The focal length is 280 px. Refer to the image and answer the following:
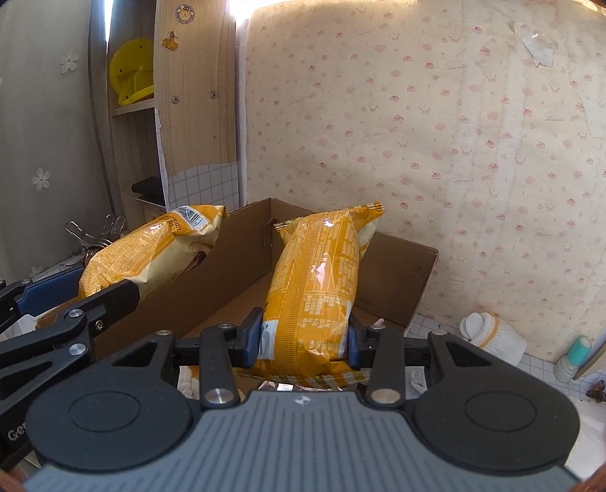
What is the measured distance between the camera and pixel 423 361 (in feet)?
0.27

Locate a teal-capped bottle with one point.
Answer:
(576, 356)

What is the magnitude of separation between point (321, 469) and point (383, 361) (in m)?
0.04

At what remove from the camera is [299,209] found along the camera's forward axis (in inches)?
13.25

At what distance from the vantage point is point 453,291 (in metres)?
0.31

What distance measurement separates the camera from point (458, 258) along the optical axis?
0.940 ft

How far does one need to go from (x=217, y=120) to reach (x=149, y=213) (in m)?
0.22

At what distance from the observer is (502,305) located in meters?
0.28

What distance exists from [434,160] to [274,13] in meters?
0.28

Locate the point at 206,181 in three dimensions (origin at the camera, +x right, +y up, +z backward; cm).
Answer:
(-13.9, 9.3, -38.2)

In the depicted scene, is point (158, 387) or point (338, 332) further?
point (338, 332)

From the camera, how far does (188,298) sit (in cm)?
27.3

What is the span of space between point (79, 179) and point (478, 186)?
56.9cm

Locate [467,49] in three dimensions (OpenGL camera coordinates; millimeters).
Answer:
(156, 187, -186)

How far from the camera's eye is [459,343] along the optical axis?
7.5 centimetres

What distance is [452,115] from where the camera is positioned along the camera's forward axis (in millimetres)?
228

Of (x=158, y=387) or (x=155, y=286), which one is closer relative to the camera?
(x=158, y=387)

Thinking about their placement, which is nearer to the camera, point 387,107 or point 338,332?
point 338,332
